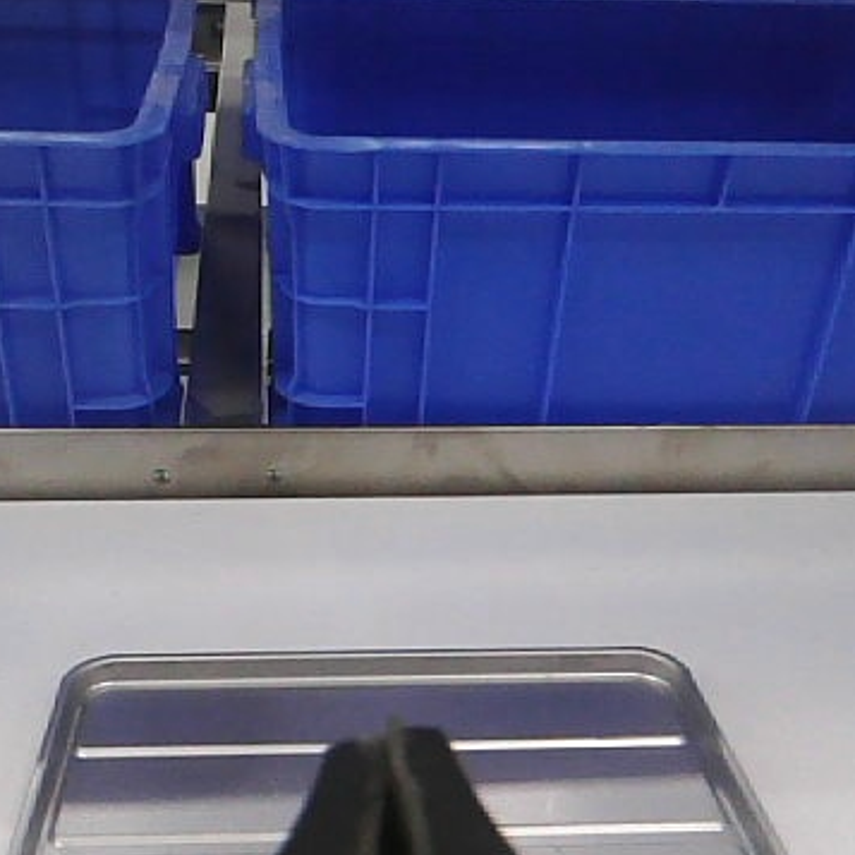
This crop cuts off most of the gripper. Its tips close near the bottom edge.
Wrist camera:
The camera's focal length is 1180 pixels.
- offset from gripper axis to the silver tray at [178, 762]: 7.0 centimeters left; 15.6 centimeters down
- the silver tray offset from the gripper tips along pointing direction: 25.2 centimeters
